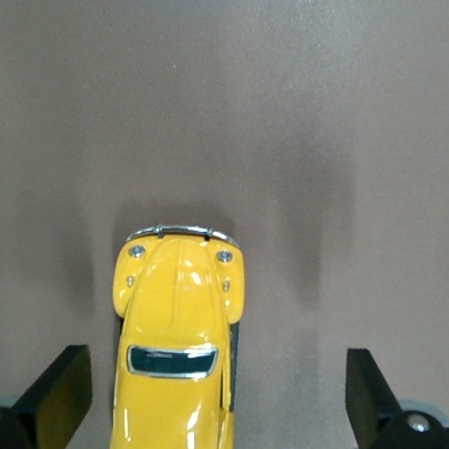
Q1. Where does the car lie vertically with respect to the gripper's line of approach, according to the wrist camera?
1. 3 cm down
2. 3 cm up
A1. 2. 3 cm up

